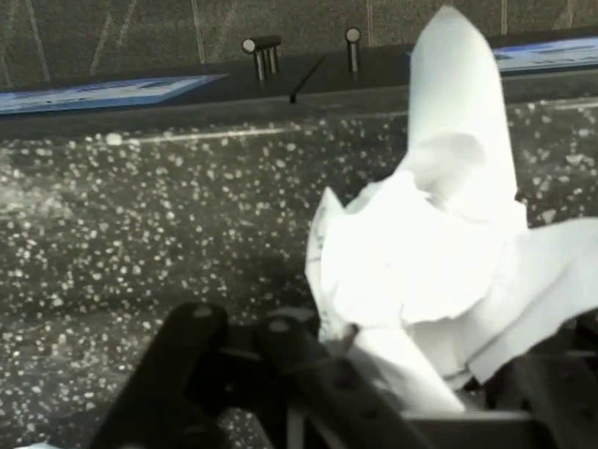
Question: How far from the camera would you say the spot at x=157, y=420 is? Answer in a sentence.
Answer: I'd say 91 mm.

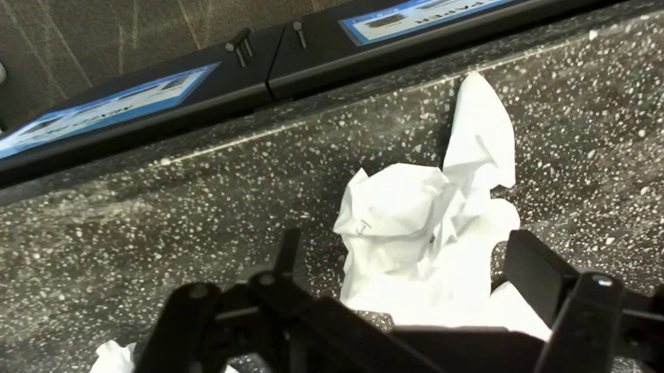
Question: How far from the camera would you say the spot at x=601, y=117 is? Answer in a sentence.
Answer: I'd say 200 mm.

